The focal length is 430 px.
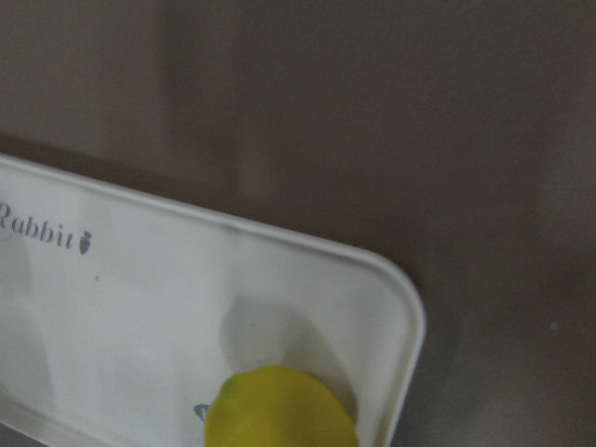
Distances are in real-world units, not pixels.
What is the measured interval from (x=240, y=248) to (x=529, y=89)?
0.471 feet

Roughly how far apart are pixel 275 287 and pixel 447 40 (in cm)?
13.6

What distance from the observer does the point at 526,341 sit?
19.1 cm

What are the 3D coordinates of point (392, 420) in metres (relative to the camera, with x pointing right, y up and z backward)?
(0.046, -0.099, -0.214)

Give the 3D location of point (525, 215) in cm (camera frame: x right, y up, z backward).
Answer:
(9.1, 0.3, -17.2)

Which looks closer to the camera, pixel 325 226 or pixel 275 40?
pixel 275 40

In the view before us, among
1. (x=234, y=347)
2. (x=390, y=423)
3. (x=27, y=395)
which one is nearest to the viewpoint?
(x=390, y=423)

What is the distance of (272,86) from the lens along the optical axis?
0.187 metres

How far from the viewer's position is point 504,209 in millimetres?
174

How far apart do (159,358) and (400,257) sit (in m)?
0.165

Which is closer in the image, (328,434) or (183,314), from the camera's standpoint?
(328,434)

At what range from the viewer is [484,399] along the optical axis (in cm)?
20.7

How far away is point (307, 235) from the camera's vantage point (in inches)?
7.88

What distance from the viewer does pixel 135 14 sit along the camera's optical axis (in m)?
0.196

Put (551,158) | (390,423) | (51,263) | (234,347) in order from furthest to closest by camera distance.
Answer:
(51,263) > (234,347) > (390,423) > (551,158)

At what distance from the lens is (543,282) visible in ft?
0.589

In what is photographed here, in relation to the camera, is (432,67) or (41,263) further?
(41,263)

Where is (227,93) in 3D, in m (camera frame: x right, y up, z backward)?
(-0.032, 0.058, -0.195)

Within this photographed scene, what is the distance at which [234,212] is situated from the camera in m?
0.215

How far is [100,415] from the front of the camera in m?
0.307

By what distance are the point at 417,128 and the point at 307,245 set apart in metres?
0.070

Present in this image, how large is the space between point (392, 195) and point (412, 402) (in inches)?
4.38

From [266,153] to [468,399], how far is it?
0.154 meters
